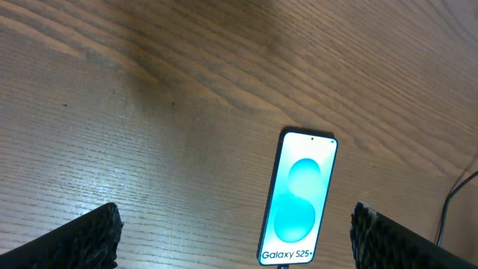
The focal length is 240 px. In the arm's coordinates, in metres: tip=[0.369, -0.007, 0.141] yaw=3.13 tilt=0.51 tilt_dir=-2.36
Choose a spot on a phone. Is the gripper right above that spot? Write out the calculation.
Phone: at (306, 153)
Going straight down, the gripper lands at: (183, 154)
Gap right in the picture ≈ 0.133 m
Gap up in the picture ≈ -0.004 m
Picture right, in the arm's axes = (cos(yaw), sin(yaw)) = (cos(3.13), sin(3.13)) = (-1.000, 0.012)
Picture up, in the arm's axes = (-sin(yaw), cos(yaw)) = (-0.012, -1.000)
Move = gap right * picture right + gap up * picture up = 0.133 * (-1.000, 0.012) + (-0.004) * (-0.012, -1.000) = (-0.133, 0.006) m
Target = tip + move = (0.369, -0.007) + (-0.133, 0.006) = (0.236, -0.001) m
Distance to move = sqrt((-0.133)^2 + 0.006^2) = 0.133 m
Lined up (within 0.02 m)? 0.133 >= 0.02, so no
